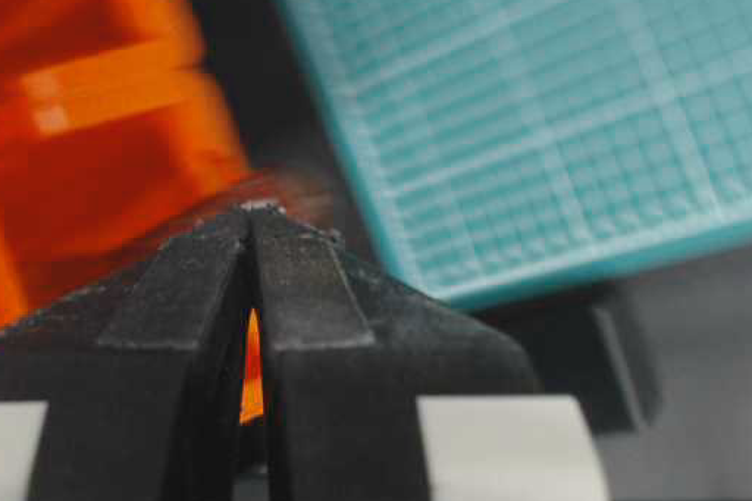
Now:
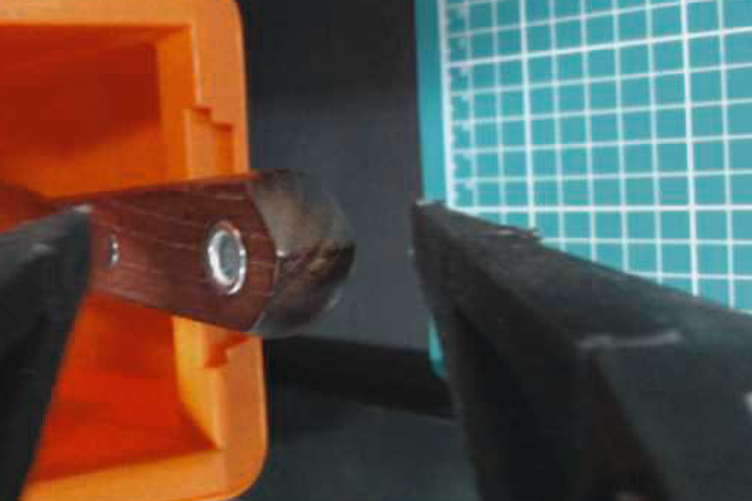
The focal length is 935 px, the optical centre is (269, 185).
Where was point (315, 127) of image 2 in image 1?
[263, 167]
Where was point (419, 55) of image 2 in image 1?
[326, 90]
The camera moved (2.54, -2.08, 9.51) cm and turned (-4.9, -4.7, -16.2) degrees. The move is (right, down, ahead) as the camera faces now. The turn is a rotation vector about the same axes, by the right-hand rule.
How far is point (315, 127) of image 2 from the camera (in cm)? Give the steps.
In image 1: (263, 167)
Lens distortion: small
With the camera's turn undone = (263, 167) rotated by (4.9, 4.7, 16.2) degrees = (356, 97)
Parallax in x = 356 - 315 = 41 px
Pixels from centre = 356 - 269 = 87 px
Depth = (focal length × move right - pixels from centre × move ahead) / parallax = (935 × 2.54 - 87 × 9.51) / 41 = (2374.9 - 827.37) / 41 = 1547.53 / 41 = 37.7 cm
